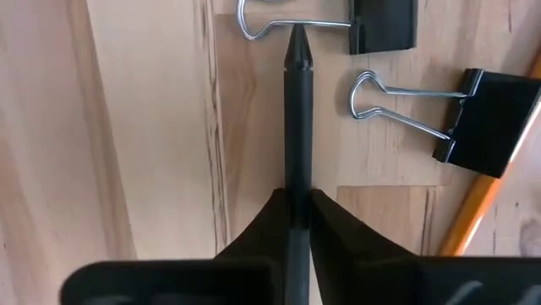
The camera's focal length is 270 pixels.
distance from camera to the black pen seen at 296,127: 9 cm.
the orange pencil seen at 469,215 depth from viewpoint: 10 cm.
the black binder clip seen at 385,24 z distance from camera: 8 cm.
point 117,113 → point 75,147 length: 2 cm.
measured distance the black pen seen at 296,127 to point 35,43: 9 cm.
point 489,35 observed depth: 8 cm.
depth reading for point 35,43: 9 cm.
